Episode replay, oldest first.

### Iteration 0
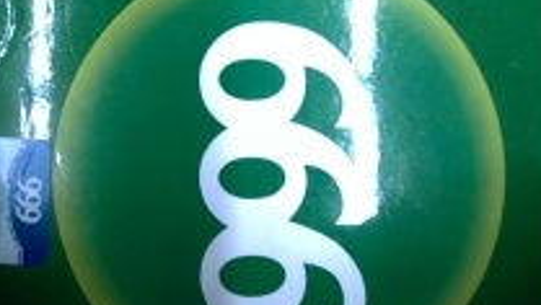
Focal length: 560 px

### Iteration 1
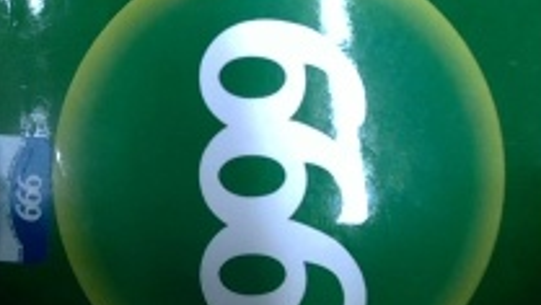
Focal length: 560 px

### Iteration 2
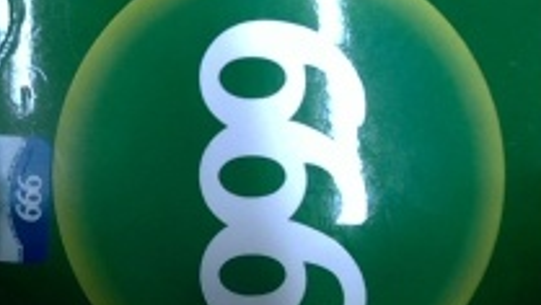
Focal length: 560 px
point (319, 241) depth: 7.5 centimeters
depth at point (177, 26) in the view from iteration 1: 6.9 centimeters
